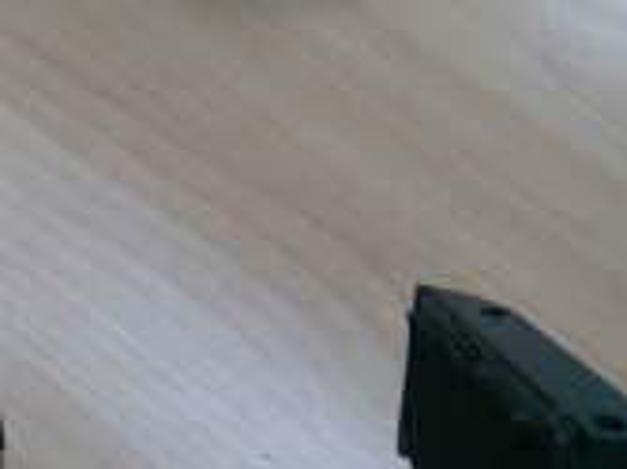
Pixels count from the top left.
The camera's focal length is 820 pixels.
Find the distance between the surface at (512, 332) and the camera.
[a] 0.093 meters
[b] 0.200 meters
a
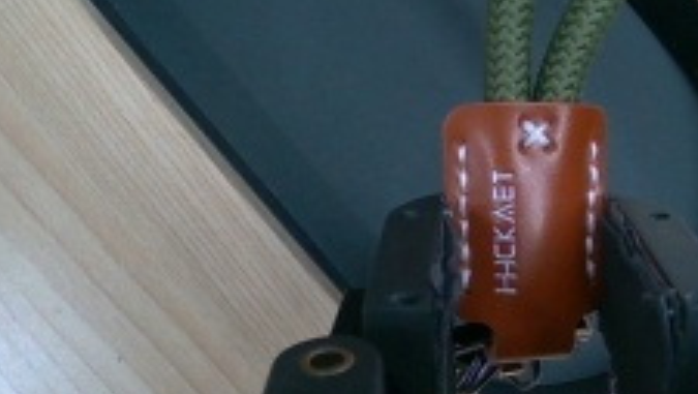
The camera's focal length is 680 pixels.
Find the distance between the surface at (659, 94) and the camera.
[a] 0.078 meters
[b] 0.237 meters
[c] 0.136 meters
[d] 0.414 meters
b
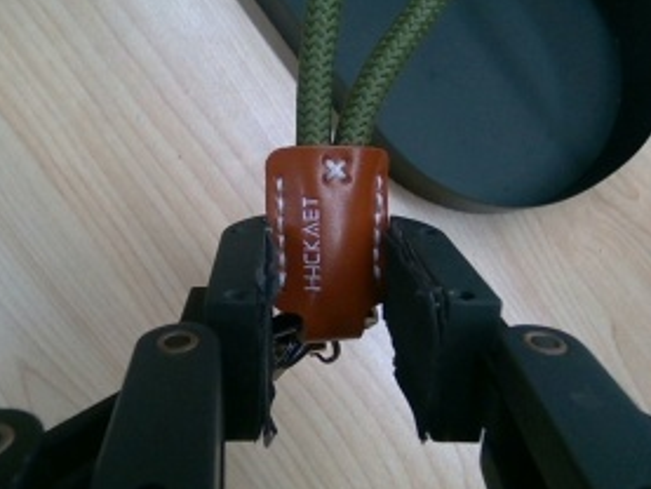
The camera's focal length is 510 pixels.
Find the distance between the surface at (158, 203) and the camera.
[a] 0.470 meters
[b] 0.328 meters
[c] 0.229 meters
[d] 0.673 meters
c
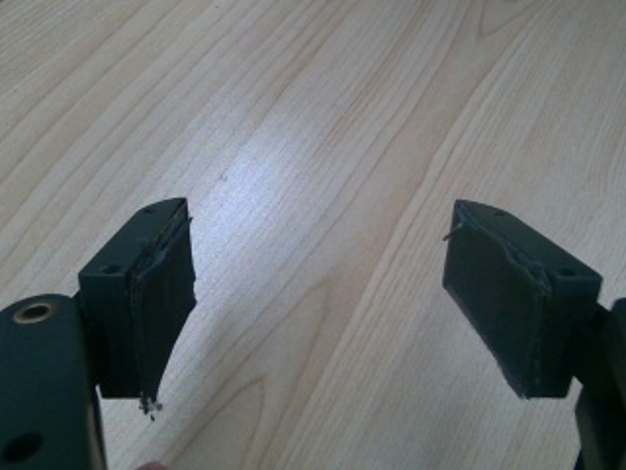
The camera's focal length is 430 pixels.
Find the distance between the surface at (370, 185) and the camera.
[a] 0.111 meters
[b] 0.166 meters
b
